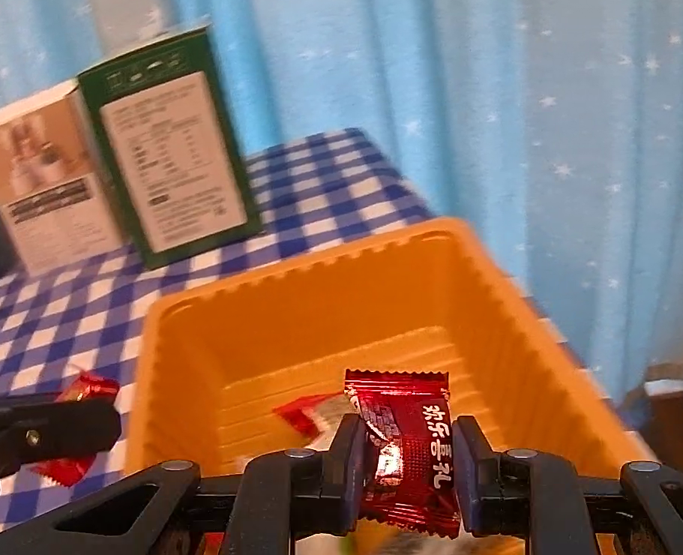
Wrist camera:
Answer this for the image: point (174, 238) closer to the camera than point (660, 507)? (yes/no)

no

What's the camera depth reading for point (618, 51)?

67 cm

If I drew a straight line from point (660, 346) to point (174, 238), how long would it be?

100 cm

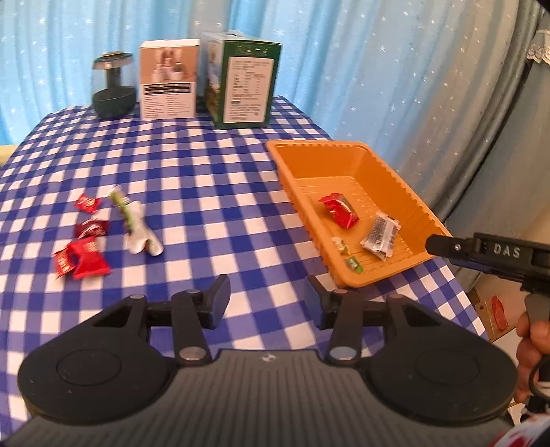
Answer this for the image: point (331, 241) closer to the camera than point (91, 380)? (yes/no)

no

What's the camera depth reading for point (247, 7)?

62 cm

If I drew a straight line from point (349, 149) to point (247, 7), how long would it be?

61 cm

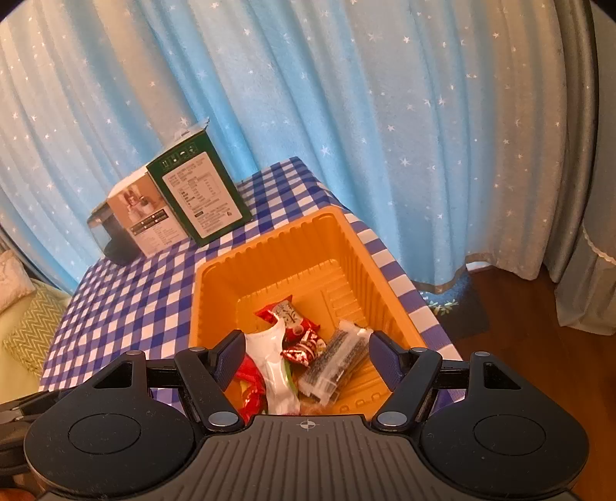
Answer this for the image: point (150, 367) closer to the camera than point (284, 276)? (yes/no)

yes

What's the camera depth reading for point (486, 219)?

97 cm

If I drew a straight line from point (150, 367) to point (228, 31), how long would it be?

75 cm

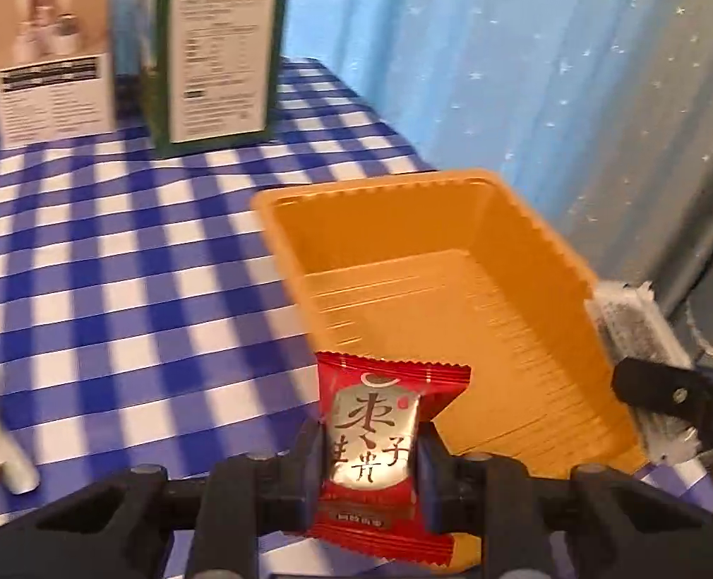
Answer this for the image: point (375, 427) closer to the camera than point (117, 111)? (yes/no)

yes

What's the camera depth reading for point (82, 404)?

29 cm

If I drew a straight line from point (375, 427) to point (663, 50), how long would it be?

109 cm

